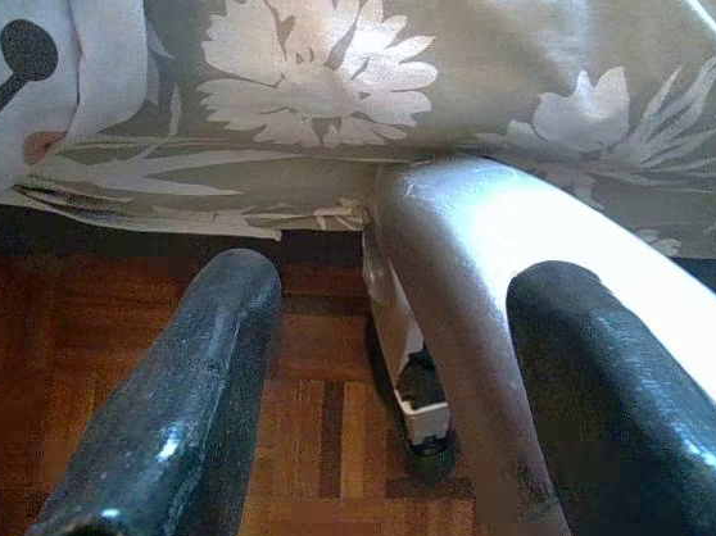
1. Camera distance of the spot at pixel (504, 134) (centimeters)? Number only.
26.5
2. What's the distance from my viewpoint to the spot at pixel (291, 66) (centimeters)? Number only.
23.1
3. What is the depth value of the spot at pixel (592, 59) (centimeters)? Number only.
23.7
4. please estimate depth for the spot at pixel (232, 137)
Report lengths in centimeters. Number only.
27.0
